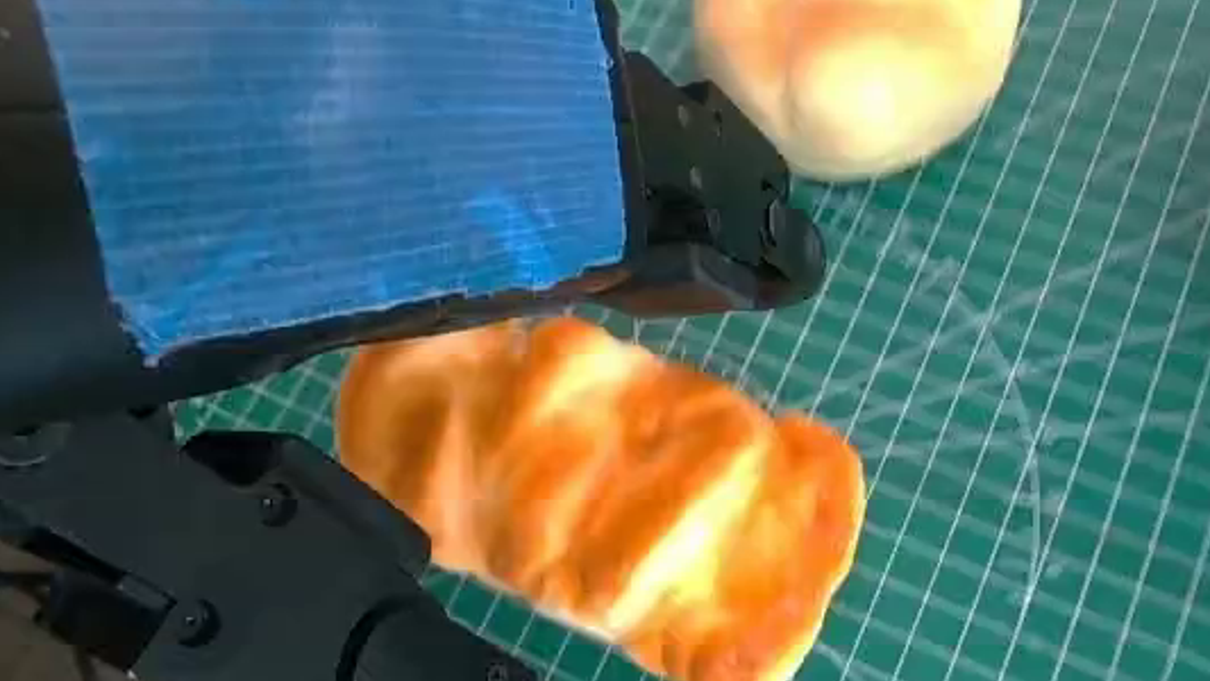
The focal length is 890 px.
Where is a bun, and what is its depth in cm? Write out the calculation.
Pixel: (859, 17)
Endpoints: (695, 31), (1018, 31)
Apparent span = 1018 - 695 = 323 px
Real span ≈ 7.6 cm
Depth = focal length × real span / apparent span = 890 × 7.6 / 323 = 20.9 cm
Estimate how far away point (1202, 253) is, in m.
0.208
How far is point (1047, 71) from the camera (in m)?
0.233
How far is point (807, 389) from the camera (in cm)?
21.3
